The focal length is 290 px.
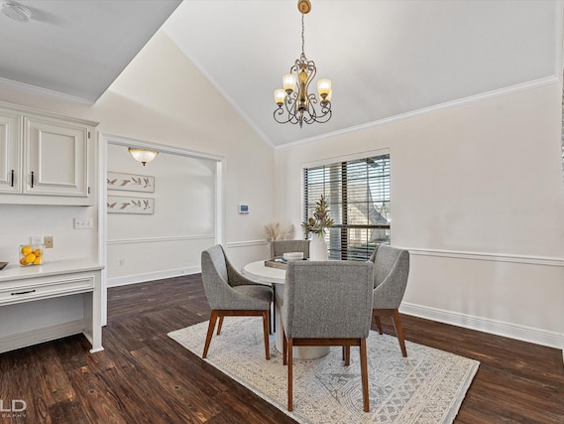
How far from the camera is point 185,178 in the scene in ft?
20.1

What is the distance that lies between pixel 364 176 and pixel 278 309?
2.42 m

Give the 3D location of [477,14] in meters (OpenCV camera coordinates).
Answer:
(1.66, -1.68, 2.50)

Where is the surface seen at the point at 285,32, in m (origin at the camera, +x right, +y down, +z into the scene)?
(0.04, -2.04, 3.29)

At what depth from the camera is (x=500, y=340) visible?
2827mm

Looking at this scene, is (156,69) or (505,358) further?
(156,69)

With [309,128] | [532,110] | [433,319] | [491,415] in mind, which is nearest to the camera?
[491,415]

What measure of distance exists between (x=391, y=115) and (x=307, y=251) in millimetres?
2067

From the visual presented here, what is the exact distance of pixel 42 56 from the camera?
225 centimetres

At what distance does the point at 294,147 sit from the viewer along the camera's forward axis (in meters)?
5.01

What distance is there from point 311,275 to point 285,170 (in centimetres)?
354

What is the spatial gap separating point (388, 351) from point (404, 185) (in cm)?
201

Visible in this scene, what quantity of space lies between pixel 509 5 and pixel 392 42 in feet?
3.04

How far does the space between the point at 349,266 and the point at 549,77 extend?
276 centimetres

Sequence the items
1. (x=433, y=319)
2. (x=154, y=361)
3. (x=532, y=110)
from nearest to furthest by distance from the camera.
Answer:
1. (x=154, y=361)
2. (x=532, y=110)
3. (x=433, y=319)

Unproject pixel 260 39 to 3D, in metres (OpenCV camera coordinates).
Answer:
(-0.27, -2.09, 3.50)

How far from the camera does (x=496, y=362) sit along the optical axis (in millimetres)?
2381

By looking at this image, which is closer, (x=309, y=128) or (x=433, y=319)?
(x=433, y=319)

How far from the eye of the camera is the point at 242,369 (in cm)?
223

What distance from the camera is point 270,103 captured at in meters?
4.39

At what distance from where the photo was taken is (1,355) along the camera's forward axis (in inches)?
96.3

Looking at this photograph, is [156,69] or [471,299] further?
[156,69]

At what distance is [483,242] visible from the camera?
3.09 m
